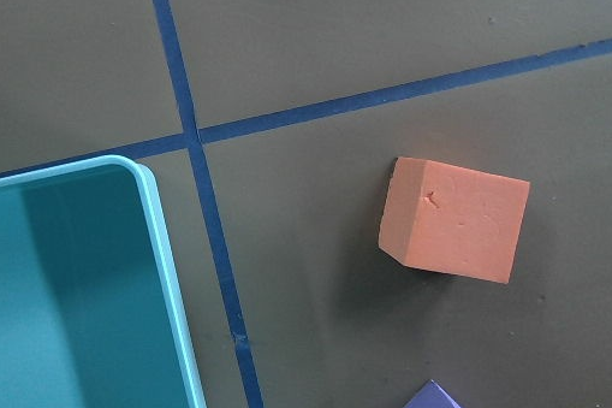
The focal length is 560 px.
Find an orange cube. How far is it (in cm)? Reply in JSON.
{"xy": [455, 219], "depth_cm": 31.2}
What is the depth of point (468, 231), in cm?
31.3
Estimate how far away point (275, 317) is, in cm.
36.6
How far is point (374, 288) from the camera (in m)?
0.372
